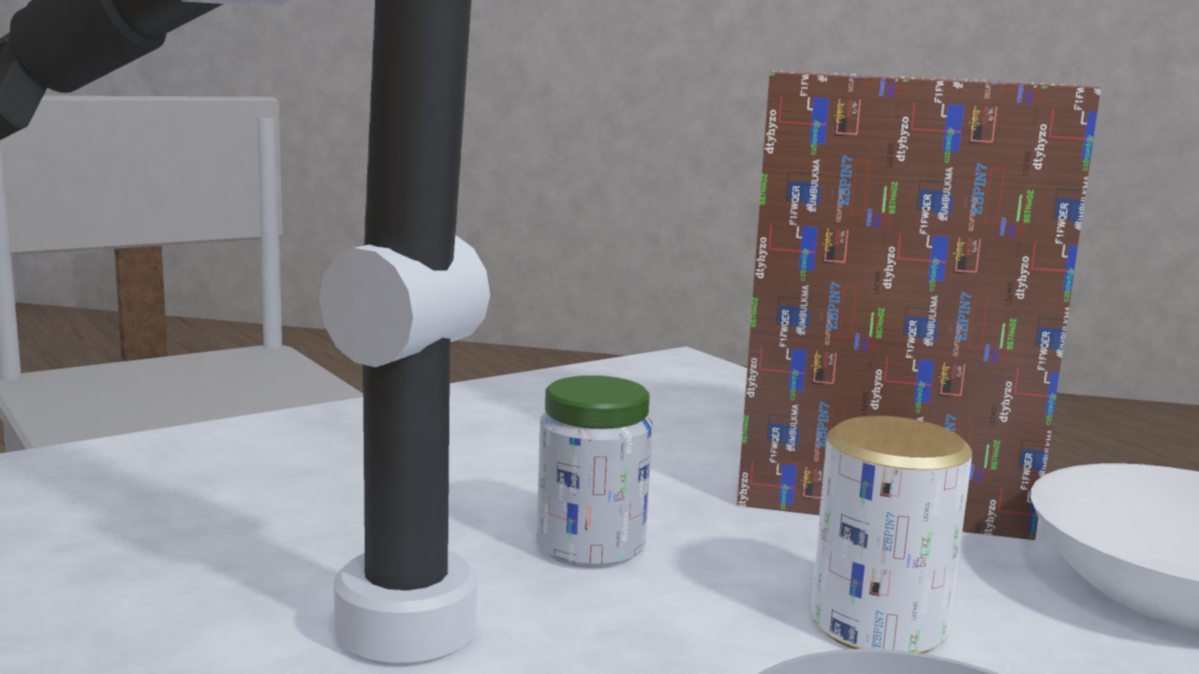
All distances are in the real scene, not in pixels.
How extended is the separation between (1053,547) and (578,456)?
32.2cm

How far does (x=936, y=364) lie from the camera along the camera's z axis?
74.5 cm

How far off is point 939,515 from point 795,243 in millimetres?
223

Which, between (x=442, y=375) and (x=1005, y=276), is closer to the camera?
(x=442, y=375)

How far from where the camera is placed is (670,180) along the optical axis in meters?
3.487

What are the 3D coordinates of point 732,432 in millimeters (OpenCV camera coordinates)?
(108, 78, 945)

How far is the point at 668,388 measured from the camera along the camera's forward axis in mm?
1059

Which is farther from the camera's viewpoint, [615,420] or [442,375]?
[615,420]

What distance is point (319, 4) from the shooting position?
354.7cm

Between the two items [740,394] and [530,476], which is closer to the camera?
[530,476]

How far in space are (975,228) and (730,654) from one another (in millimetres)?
308

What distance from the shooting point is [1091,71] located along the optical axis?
3.211 m

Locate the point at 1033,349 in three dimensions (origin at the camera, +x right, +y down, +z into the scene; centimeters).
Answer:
(27.2, 0.8, 73.1)

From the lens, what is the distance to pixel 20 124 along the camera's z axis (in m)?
0.665

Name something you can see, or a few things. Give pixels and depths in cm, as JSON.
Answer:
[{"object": "jar", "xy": [594, 471], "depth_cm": 67.2}]

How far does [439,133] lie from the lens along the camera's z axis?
1.728 feet

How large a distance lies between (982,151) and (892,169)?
5.4 centimetres

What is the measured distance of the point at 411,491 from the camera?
1.867ft
